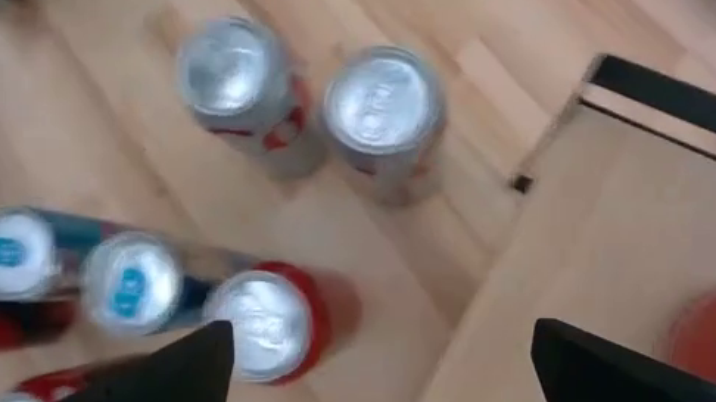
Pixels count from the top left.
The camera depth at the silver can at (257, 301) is 0.234m.
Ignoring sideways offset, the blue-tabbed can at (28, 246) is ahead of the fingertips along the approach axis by 0.140m.
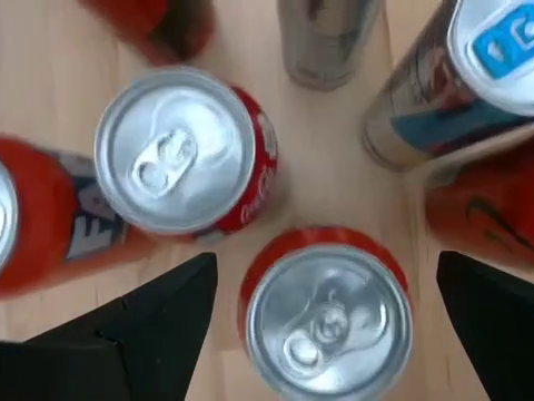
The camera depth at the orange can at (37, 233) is 0.126m.
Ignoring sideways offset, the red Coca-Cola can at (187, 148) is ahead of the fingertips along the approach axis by 0.021m.
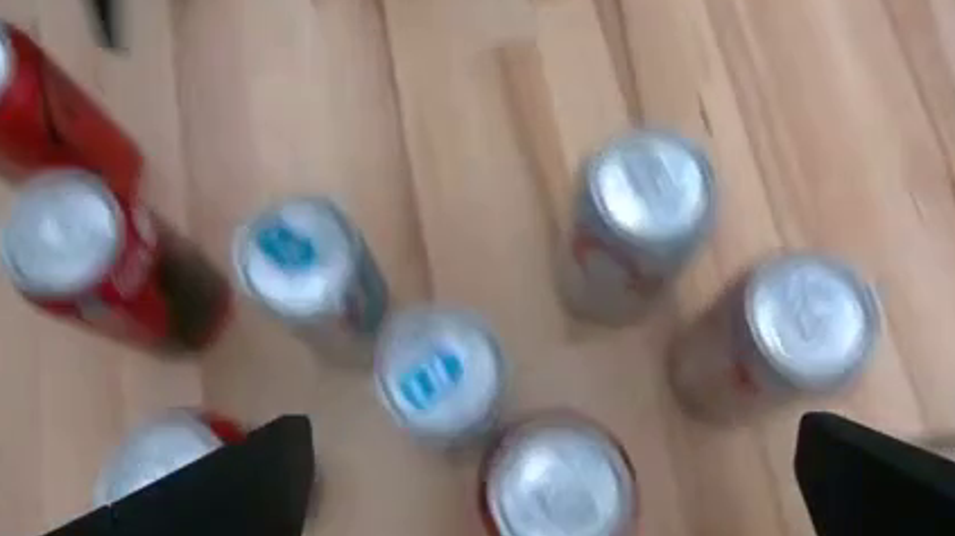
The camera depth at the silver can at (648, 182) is 0.313m.
